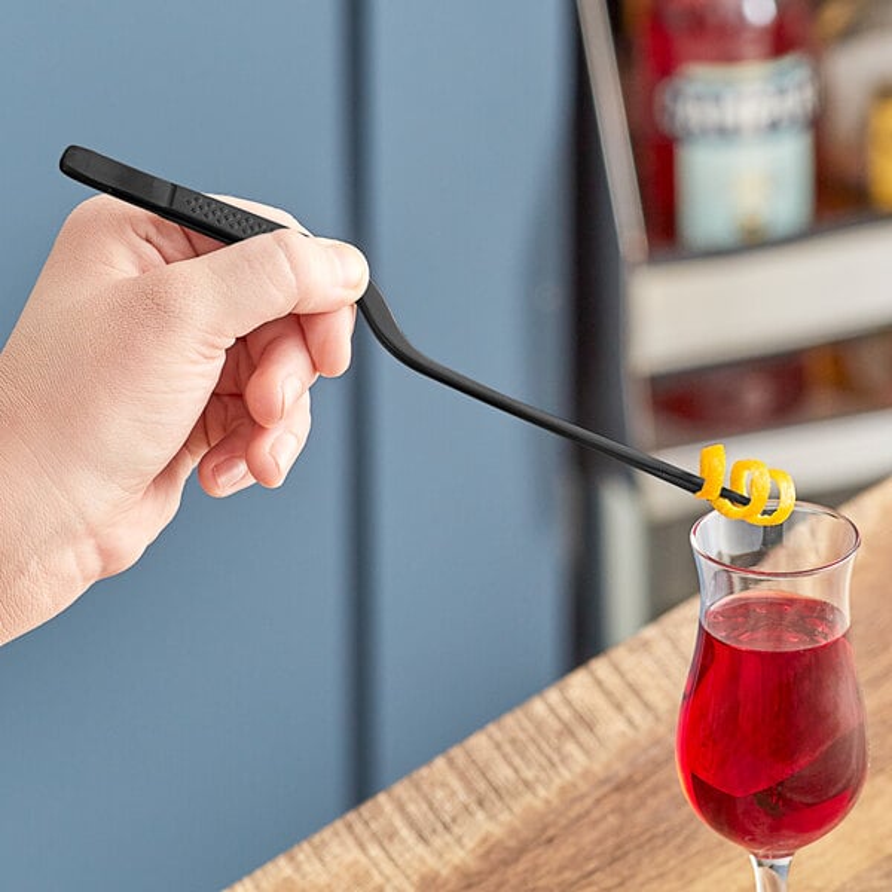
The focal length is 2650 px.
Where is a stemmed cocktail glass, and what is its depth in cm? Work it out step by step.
Pixel: (772, 684)
Edges: (769, 889), (799, 503)
Size in pixels = √((799 − 769)² + (889 − 503)²) = 387 px
Real size ≈ 12.4 cm
Depth = focal length × real size / size in pixels = 2650 × 12.4 / 387 = 84.9 cm
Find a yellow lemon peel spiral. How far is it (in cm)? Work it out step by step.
Pixel: (745, 485)
Edges: (700, 466), (791, 509)
Size in pixels = √((791 − 700)² + (509 − 466)²) = 101 px
Real size ≈ 3.2 cm
Depth = focal length × real size / size in pixels = 2650 × 3.2 / 101 = 84.0 cm
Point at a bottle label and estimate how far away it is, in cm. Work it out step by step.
Pixel: (742, 149)
Edges: (735, 244), (748, 63)
Size in pixels = √((748 − 735)² + (244 − 63)²) = 181 px
Real size ≈ 9.6 cm
Depth = focal length × real size / size in pixels = 2650 × 9.6 / 181 = 140.6 cm
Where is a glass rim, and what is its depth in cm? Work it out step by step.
Pixel: (781, 573)
Edges: (693, 550), (860, 538)
Size in pixels = √((860 − 693)² + (550 − 538)²) = 167 px
Real size ≈ 5.5 cm
Depth = focal length × real size / size in pixels = 2650 × 5.5 / 167 = 87.3 cm
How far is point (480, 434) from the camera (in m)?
1.41
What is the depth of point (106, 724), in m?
1.31
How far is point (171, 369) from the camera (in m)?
0.93
